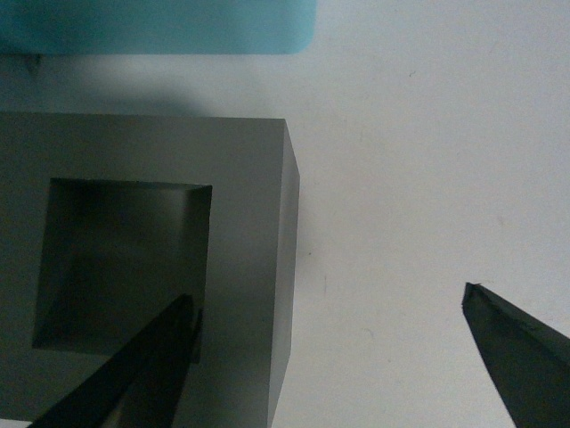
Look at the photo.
(1) Project the fingertip-to-square-hole cube at pixel [248, 222] vector onto the approach axis: how long is it?
Solution: 0.5 in
(2) How big is the sideways gap from the hand to the square-hole cube at pixel [248, 222], and which way?
Solution: left 0.7 in
(3) Before grasping, in my camera's picture, do I need to go up or down to point straight at the square-hole cube at pixel [248, 222]?
Solution: up
